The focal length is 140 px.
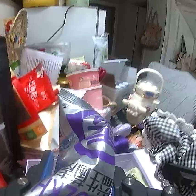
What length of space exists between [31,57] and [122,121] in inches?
14.66

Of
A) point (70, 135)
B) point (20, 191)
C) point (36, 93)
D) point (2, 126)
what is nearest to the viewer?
point (20, 191)

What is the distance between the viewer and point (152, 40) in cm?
194.6

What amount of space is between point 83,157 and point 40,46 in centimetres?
43.4

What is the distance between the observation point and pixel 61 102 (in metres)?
0.116

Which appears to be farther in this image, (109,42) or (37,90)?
(109,42)

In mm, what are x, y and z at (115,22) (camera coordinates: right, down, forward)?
(546, -2022, 3380)

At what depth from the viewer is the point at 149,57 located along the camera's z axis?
220.0 centimetres

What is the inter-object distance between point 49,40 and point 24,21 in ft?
1.091

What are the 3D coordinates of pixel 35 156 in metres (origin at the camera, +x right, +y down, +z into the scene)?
(-0.123, 0.118, 0.246)

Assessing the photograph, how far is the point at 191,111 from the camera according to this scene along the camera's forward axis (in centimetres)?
49.0

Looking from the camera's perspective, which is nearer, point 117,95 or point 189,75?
point 117,95

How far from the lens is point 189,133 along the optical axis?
0.441ft

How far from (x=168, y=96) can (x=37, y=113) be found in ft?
2.081

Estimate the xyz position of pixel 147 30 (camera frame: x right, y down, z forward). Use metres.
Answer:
(0.828, -1.099, 2.006)

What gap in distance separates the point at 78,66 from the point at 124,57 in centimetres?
295.6

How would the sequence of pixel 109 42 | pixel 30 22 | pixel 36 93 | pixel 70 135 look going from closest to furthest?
pixel 70 135 < pixel 36 93 < pixel 30 22 < pixel 109 42

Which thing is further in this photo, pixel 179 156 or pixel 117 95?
pixel 117 95

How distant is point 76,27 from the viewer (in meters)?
0.785

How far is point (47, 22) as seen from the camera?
0.723 metres

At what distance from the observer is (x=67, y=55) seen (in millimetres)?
427

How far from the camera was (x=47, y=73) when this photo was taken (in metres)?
0.378

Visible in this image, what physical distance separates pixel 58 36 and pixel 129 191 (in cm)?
87.0
